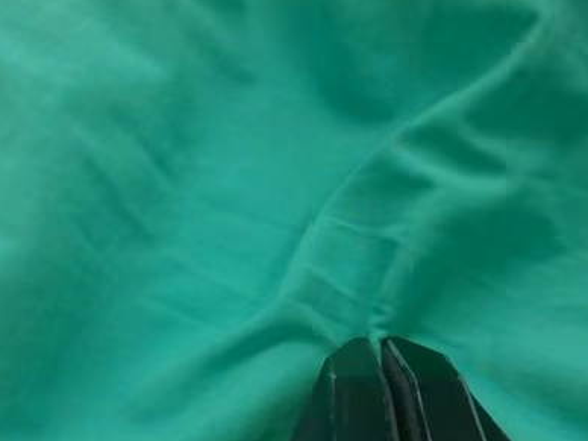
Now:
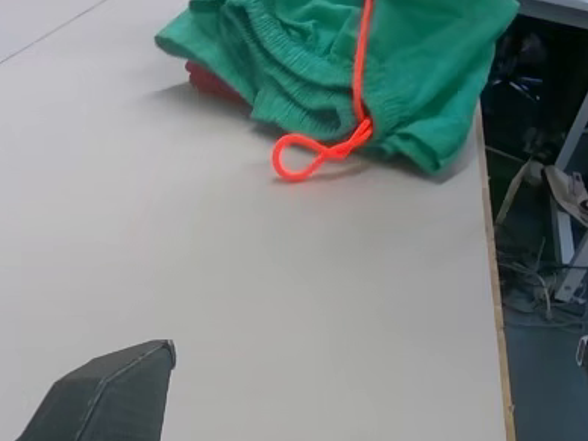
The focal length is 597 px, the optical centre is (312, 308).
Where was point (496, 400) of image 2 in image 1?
out of view
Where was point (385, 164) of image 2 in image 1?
out of view
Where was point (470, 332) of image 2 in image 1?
out of view
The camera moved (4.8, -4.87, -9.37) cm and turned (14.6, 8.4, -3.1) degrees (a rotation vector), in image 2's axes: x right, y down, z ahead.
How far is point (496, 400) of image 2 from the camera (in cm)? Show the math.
In image 1: out of view, so can't triangulate
Depth by eye ≈ 26.7 cm
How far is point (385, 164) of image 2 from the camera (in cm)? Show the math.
In image 1: out of view, so can't triangulate
Depth by eye ≈ 41.4 cm
